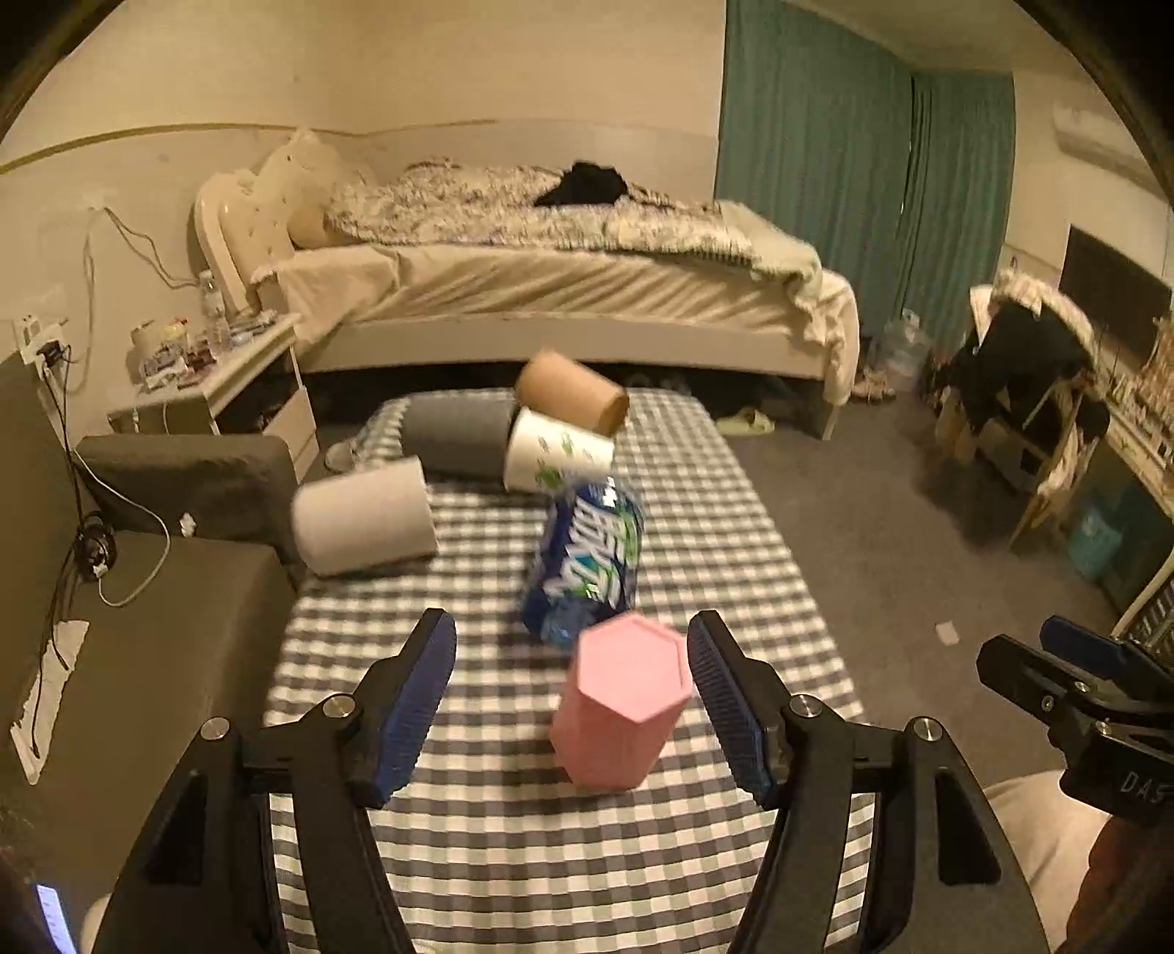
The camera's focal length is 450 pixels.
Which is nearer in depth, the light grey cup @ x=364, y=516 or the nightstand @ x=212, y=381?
light grey cup
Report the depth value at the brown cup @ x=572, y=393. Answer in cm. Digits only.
40.1
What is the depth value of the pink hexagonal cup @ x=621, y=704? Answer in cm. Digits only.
16.1
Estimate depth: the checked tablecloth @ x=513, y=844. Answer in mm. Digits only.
183
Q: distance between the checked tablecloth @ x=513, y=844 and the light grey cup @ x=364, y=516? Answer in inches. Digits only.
8.8
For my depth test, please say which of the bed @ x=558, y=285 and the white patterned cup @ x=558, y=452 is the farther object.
bed
